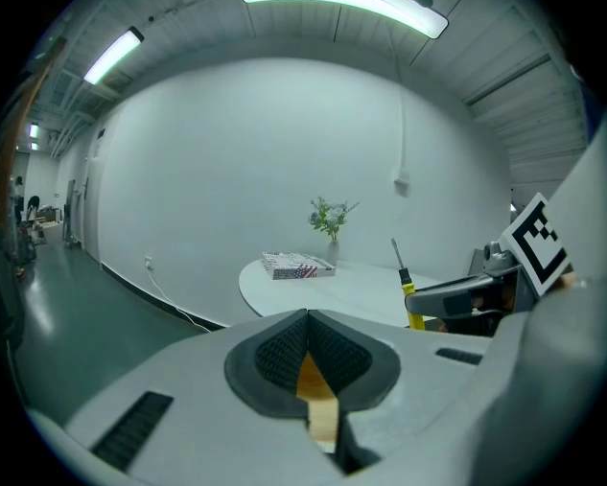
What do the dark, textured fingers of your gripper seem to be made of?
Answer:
They seem to be made of a rubbery or plastic material.
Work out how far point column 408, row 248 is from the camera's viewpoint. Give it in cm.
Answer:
81.2 cm.
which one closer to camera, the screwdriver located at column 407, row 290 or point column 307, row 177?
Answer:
The screwdriver located at column 407, row 290.
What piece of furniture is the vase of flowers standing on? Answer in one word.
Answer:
Table
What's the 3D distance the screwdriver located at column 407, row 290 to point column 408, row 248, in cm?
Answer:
85.2 cm.
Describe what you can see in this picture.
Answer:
Past my gripper's dark fingers, there is a white table against a plain wall with a patterned box and a vase of flowers on it, a screwdriver and a black-and-white square marker to the right, and a corridor to the left.
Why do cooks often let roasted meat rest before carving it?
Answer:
Resting helps the meat hold on to its juices, so it stays moist when it is cut.
